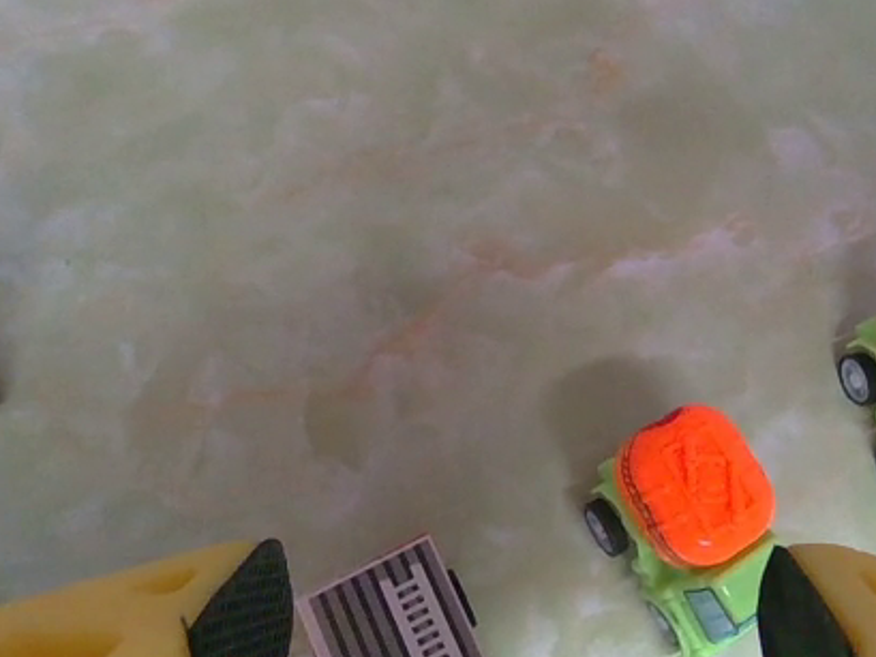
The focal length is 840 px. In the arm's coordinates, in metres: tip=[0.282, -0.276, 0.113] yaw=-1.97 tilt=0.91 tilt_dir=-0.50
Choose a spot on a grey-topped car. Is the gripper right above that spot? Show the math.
Grey-topped car: pixel (401, 645)
Where the gripper would land: (472, 573)
Offset right in the picture ≈ -0.014 m
Offset up in the picture ≈ -0.013 m
Picture right, in the arm's axes = (cos(yaw), sin(yaw)) = (cos(-1.97), sin(-1.97)) = (-0.389, -0.921)
Picture up, in the arm's axes = (-sin(yaw), cos(yaw)) = (0.921, -0.389)
Move = offset right × picture right + offset up × picture up = -0.014 × (-0.389, -0.921) + (-0.013) × (0.921, -0.389) = (-0.007, 0.018) m
Goal = tip + move = (0.282, -0.276) + (-0.007, 0.018) = (0.275, -0.258) m
Distance to move = √((-0.007)² + 0.018²) = 0.019 m
Lined up (within 0.02 m)? 0.019 < 0.02, so yes
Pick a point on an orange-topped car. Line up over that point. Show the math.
Orange-topped car: pixel (690, 506)
Where the gripper would land: (472, 573)
Offset right in the picture ≈ 0.040 m
Offset up in the picture ≈ 0.011 m
Picture right, in the arm's axes = (cos(yaw), sin(yaw)) = (cos(-1.97), sin(-1.97)) = (-0.389, -0.921)
Picture up, in the arm's axes = (-sin(yaw), cos(yaw)) = (0.921, -0.389)
Move = offset right × picture right + offset up × picture up = 0.040 × (-0.389, -0.921) + 0.011 × (0.921, -0.389) = (-0.005, -0.041) m
Goal = tip + move = (0.282, -0.276) + (-0.005, -0.041) = (0.277, -0.317) m
Distance to move = √((-0.005)² + (-0.041)²) = 0.041 m
Lined up to begin with (within 0.02 m)? 0.041 ≥ 0.02, so no
